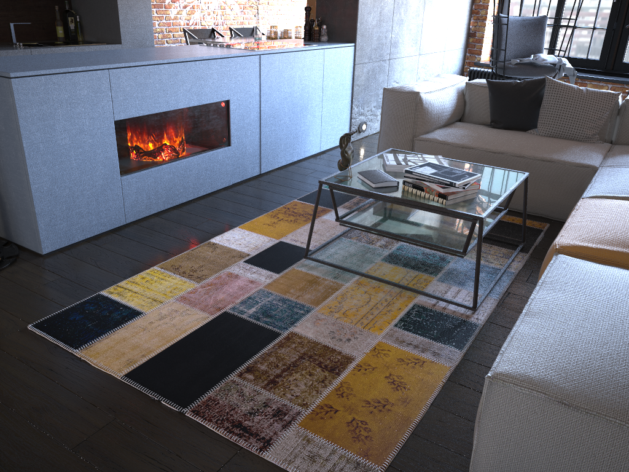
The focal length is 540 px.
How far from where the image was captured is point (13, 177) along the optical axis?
248 cm

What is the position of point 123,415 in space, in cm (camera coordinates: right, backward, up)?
(-57, -163, -53)

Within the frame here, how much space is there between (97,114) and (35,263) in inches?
30.1

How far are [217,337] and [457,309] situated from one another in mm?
982

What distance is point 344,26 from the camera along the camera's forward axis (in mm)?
4543

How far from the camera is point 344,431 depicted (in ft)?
5.22

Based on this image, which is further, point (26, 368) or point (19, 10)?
point (19, 10)

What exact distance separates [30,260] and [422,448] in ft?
6.48

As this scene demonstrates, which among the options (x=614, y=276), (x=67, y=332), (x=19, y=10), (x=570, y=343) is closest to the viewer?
(x=570, y=343)

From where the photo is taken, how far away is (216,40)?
5663 millimetres

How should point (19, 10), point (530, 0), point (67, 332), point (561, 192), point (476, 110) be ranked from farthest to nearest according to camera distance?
point (530, 0), point (19, 10), point (476, 110), point (561, 192), point (67, 332)

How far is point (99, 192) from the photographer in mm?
2752

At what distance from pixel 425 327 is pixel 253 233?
115 centimetres

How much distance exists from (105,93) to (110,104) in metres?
0.06

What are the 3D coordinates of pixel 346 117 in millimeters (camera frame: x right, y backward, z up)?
(274, -4719, 1060)

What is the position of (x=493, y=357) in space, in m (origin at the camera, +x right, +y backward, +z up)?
(0.65, -1.97, -0.43)

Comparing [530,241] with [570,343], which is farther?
[530,241]

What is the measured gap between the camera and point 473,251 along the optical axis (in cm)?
279

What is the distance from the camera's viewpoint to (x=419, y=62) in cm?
575

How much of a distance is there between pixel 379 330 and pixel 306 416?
55 centimetres

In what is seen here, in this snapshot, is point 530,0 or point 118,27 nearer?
point 118,27

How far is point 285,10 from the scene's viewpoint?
8.45 metres

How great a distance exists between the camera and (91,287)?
7.64ft
